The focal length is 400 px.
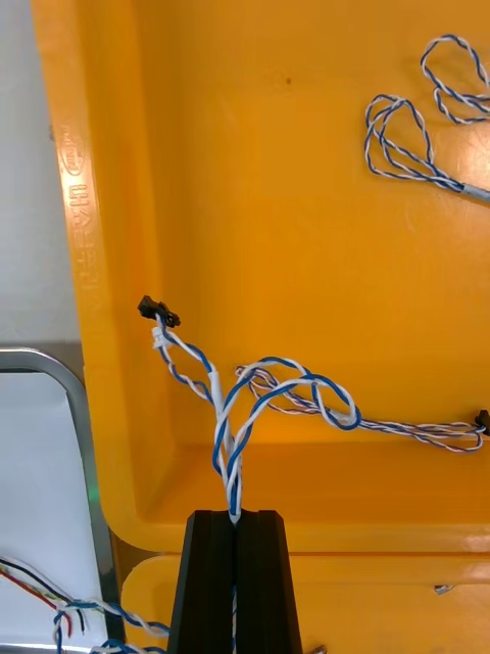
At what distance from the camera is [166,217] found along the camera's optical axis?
0.720 feet

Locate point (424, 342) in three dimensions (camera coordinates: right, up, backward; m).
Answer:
(0.105, -0.009, -0.224)

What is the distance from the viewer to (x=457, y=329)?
0.724 ft

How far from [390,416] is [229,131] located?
18.2cm

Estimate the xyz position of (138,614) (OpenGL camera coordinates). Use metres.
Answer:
(-0.049, -0.144, -0.199)

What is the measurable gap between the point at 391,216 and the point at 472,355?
0.296 ft

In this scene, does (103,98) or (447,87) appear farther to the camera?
(447,87)

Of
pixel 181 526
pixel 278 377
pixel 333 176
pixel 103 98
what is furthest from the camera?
pixel 278 377

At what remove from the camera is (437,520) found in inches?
7.12

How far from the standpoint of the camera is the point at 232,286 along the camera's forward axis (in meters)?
0.225

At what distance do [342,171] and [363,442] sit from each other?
0.502ft

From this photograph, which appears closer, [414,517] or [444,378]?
[414,517]

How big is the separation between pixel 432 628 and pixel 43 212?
0.359 m

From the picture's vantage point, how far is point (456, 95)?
0.629 ft

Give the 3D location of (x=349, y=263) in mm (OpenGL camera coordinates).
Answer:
(61, 34, -217)

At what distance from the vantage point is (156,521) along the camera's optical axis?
0.621ft

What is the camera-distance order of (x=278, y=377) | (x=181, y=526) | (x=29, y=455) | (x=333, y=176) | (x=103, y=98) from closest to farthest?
(x=103, y=98) < (x=181, y=526) < (x=333, y=176) < (x=278, y=377) < (x=29, y=455)

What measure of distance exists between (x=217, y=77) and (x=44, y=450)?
0.240 m

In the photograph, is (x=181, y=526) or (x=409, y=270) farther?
(x=409, y=270)

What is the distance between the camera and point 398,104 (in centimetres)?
19.1

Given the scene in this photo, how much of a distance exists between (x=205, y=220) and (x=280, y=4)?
10.9 cm

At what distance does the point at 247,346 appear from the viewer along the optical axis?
232 millimetres

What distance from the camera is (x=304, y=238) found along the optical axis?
216 millimetres
